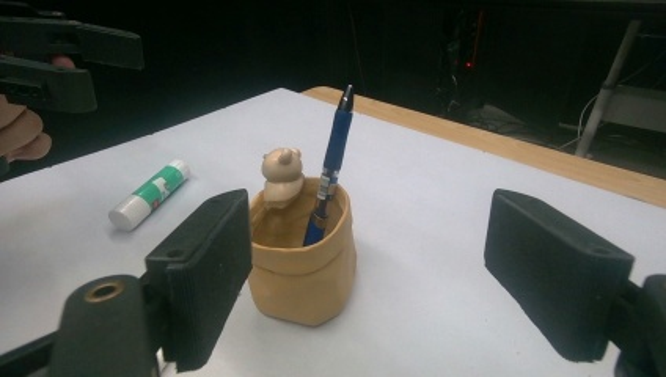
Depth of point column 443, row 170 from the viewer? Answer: about 38.6 cm
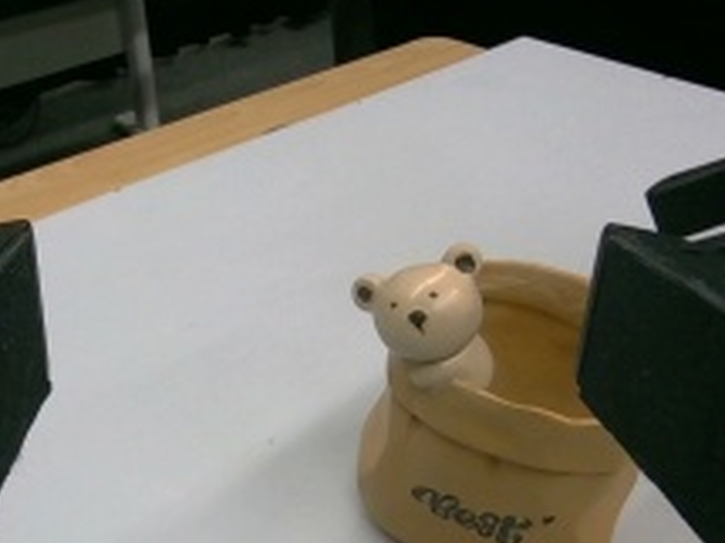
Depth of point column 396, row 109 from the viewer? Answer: about 53.0 cm
